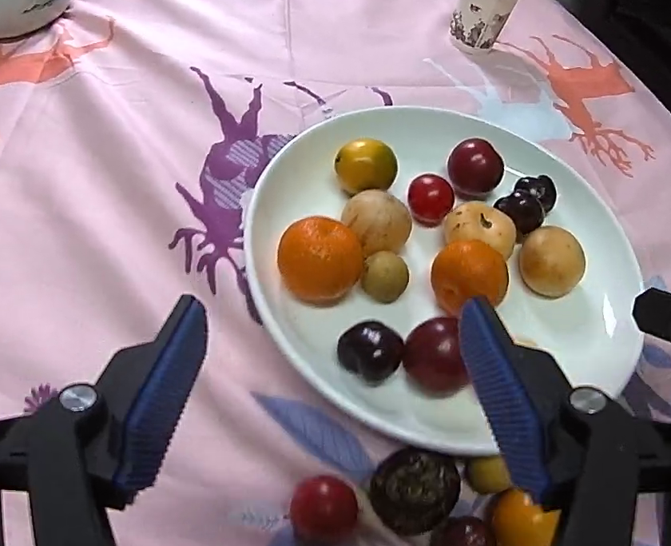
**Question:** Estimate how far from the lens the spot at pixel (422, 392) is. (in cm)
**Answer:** I'd estimate 25.1 centimeters.

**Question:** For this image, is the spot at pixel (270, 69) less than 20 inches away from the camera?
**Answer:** yep

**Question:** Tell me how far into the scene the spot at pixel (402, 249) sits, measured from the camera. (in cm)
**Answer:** Estimated at 30.8 centimeters.

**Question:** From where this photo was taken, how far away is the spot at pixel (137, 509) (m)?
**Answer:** Around 0.200 meters.

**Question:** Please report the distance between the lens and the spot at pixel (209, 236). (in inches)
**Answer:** Maybe 11.3 inches.

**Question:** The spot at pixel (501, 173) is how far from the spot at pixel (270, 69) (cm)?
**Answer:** Approximately 22.8 centimeters.

